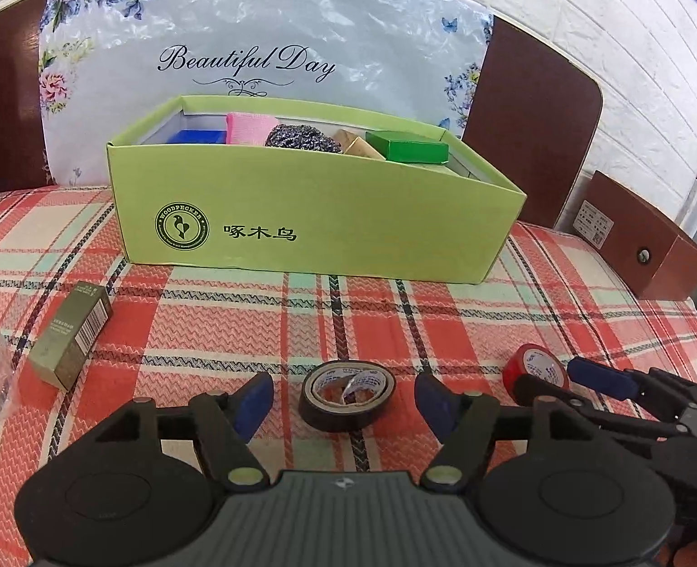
Input: For this image, determine the depth of the small olive carton at (72, 336).
Options: 0.239 m | 0.127 m | 0.448 m
Output: 0.127 m
Input: For this image, determine the depth of the green open box at (312, 225).
Options: 0.103 m | 0.206 m
Output: 0.206 m
Input: For this image, determine the depth of point (113, 223).
Options: 0.228 m | 0.327 m
Output: 0.228 m
Input: For this image, determine the depth of point (400, 339).
Options: 0.121 m | 0.205 m | 0.595 m | 0.350 m
Output: 0.205 m
Input: For this image, determine the depth of point (141, 231).
Options: 0.095 m | 0.185 m
Output: 0.185 m
